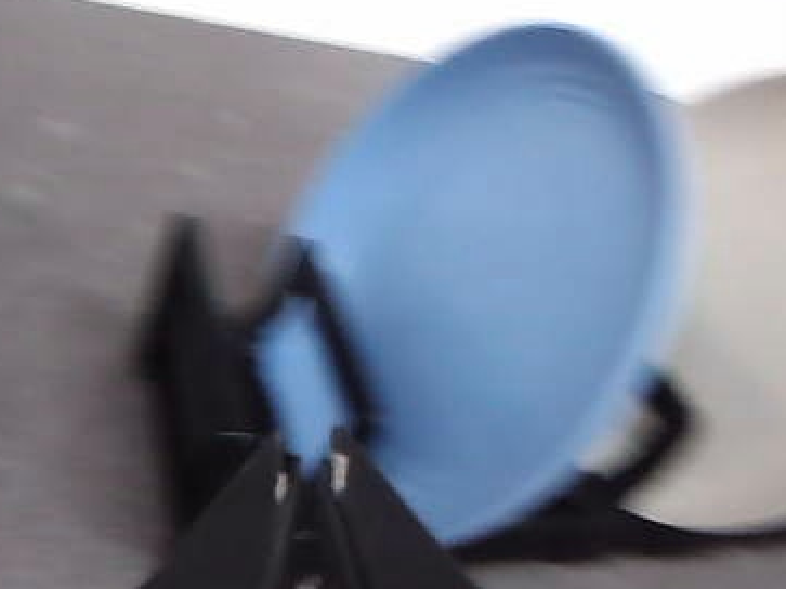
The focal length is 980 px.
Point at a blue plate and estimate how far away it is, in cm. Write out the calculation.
Location: (507, 271)
Opposite edges: (373, 388), (670, 106)
Size in the image = √((670 - 373)² + (388 - 106)²) = 410 px
Actual size ≈ 16.1 cm
Distance = focal length × actual size / size in the image = 980 × 16.1 / 410 = 38.5 cm
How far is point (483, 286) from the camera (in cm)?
39.7
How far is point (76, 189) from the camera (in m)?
0.52
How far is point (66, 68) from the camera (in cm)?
63.2
